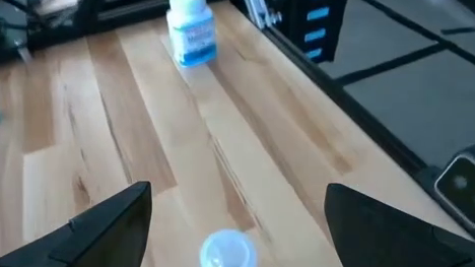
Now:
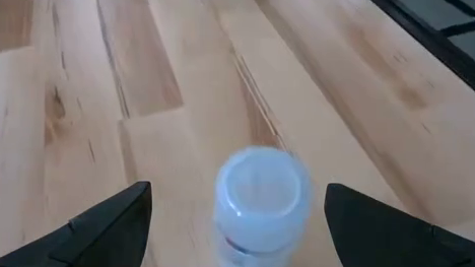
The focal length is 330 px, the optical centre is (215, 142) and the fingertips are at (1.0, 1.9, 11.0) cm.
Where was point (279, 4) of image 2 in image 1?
[243, 91]
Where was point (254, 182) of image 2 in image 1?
[223, 253]
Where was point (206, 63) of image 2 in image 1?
[191, 149]
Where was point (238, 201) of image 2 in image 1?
[213, 265]
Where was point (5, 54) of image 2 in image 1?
[37, 153]
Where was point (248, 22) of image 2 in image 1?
[220, 110]
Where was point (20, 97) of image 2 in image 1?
[55, 189]
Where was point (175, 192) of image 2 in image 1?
[175, 253]
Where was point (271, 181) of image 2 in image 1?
[233, 251]
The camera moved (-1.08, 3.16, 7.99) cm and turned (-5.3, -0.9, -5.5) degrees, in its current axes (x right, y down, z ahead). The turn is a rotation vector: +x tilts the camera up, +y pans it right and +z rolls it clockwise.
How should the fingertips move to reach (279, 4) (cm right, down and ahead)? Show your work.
Match in image 1: (243, 91)
Lens distortion: small
With the camera's turn undone = (243, 91) rotated by (5.3, 0.9, 5.5) degrees = (255, 62)
Disparity in y = 62 - 4 = 58 px
Pixels from centre = 62 - 142 = -80 px
Depth = (focal length · move down - pixels from centre · move ahead) / disparity = (330 · 3.16 - (-80) · 7.99) / 58 = (1042.8 - (-639.2)) / 58 = 1682 / 58 = 29.0 cm
Right of the camera = (x - centre x) · depth / focal length = (279 - 215) · 29.0 / 330 = 5.6 cm
Down from the camera = (y - centre y) · depth / focal length = (4 - 142) · 29.0 / 330 = -12.1 cm
Offset = (right, down, depth) - fingertips = (5.6, -12.1, 29.0) - (1.0, 1.9, 11.0) = (4.6, -14.0, 18.0) cm
Is that point where the fingertips would close? no
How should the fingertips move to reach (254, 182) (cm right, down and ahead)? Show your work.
Match in image 1: (223, 253)
Lens distortion: small
With the camera's turn undone = (223, 253) rotated by (5.3, 0.9, 5.5) degrees = (219, 221)
Disparity in y = 221 - 182 = 39 px
Pixels from centre = 221 - 142 = 79 px
Depth = (focal length · move down - pixels from centre · move ahead) / disparity = (330 · 3.16 - 79 · 7.99) / 39 = (1042.8 - 631.21) / 39 = 411.59 / 39 = 10.6 cm
Right of the camera = (x - centre x) · depth / focal length = (254 - 215) · 10.6 / 330 = 1.3 cm
Down from the camera = (y - centre y) · depth / focal length = (182 - 142) · 10.6 / 330 = 1.3 cm
Offset = (right, down, depth) - fingertips = (1.3, 1.3, 10.6) - (1.0, 1.9, 11.0) = (0.3, -0.6, -0.4) cm
Is that point where the fingertips would close? yes
